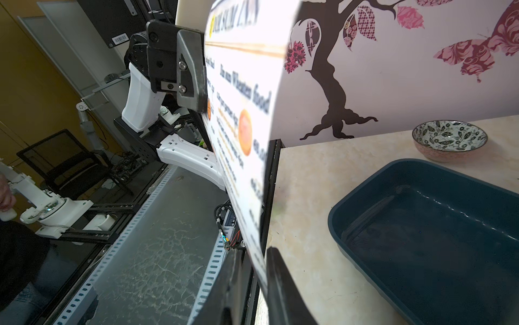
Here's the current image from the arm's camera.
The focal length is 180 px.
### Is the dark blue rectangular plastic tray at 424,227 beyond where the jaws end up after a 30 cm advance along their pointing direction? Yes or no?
No.

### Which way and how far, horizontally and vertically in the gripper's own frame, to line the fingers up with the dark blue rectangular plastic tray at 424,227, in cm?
Go 31.3 cm to the right and 17.0 cm down.

